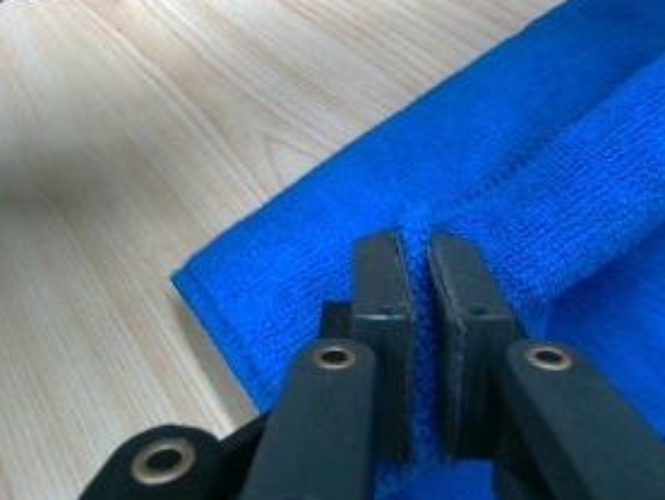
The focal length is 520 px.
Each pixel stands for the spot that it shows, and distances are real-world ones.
Question: I'd like to know the distance between the spot at pixel (493, 253) and the spot at pixel (80, 364).
Answer: approx. 12.3 cm

Question: Where in the image do you see a blue cloth, and how far from the camera (in centimetres)? Not visible? Then just say 'n/a'.
Answer: (637, 133), 12.5 cm

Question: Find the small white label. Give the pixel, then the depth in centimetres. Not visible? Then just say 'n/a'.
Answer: n/a

Question: Which is further into the scene, the spot at pixel (488, 56) or the spot at pixel (44, 82)?
Answer: the spot at pixel (44, 82)

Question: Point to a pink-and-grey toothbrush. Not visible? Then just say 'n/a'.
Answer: n/a

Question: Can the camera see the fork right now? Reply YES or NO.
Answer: NO

